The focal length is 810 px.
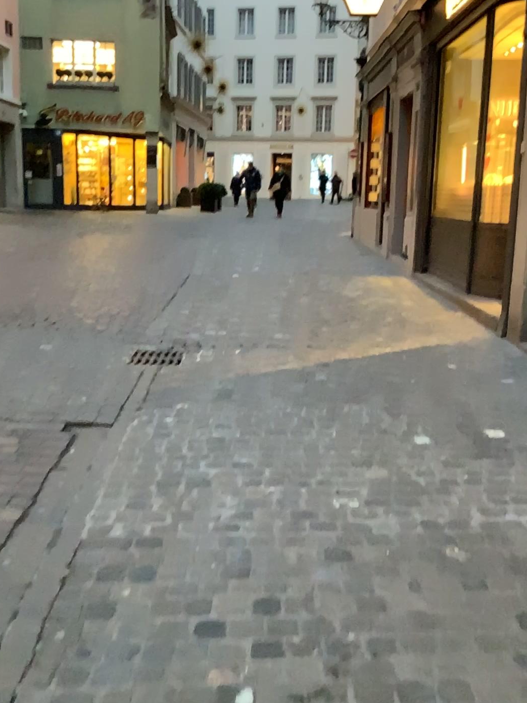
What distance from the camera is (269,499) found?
3113 mm

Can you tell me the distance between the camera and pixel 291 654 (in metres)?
2.14

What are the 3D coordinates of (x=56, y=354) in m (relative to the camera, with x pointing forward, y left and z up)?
(4.76, 1.22, -0.02)

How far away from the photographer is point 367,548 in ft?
8.95

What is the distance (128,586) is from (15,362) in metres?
2.45

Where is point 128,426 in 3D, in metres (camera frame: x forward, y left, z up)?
(3.86, 0.64, -0.36)

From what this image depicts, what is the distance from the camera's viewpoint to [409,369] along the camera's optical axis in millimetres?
4802

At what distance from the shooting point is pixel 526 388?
451 centimetres

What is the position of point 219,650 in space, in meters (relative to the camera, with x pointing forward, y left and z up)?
(2.15, 0.11, -0.78)

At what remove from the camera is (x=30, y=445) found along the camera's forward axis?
3568mm

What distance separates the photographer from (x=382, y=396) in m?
4.40

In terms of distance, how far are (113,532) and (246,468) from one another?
0.77 metres

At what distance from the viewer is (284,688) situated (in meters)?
2.00

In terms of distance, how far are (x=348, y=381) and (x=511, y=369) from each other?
1010 mm

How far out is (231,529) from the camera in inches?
112
